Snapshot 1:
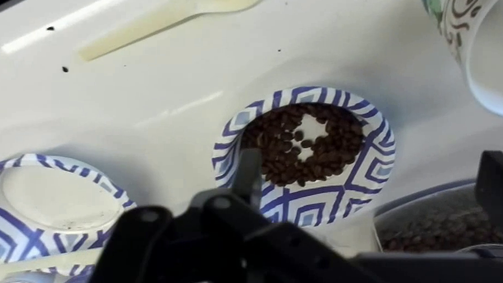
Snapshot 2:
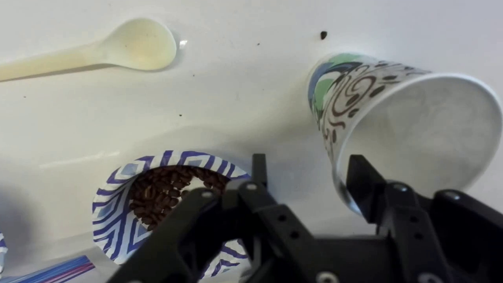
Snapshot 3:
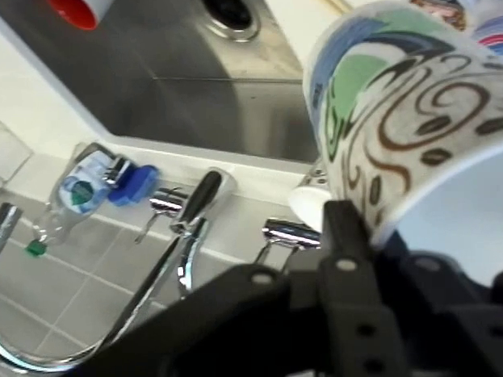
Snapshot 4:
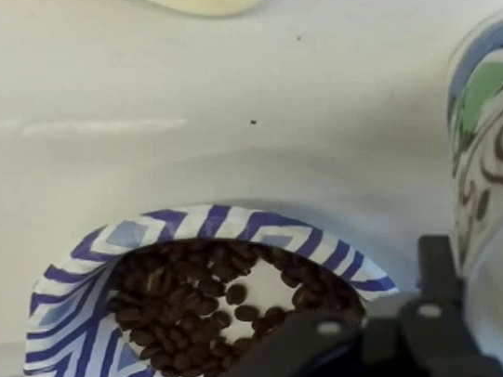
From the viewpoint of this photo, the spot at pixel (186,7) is 22.7cm away.
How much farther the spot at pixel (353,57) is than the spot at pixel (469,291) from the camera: 9.8cm.
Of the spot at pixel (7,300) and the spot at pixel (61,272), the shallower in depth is the spot at pixel (61,272).
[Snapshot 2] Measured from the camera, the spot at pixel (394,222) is 9.4cm away.
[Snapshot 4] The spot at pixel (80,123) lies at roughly 26.0cm from the camera.
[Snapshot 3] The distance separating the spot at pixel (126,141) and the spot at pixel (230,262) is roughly 35.1cm.
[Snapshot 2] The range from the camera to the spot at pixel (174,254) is 8.5cm.
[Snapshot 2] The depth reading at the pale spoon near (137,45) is 20.9cm.
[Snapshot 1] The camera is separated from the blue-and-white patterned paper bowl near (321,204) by 37.2cm.
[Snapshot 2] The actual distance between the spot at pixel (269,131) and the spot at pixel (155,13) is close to 12.9cm.
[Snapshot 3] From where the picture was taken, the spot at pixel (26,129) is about 129.2cm away.
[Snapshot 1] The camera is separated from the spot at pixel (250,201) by 12.8cm.
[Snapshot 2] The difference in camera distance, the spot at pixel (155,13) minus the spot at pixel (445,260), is 12.8cm.
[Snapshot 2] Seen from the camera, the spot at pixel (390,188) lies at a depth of 12.5cm.
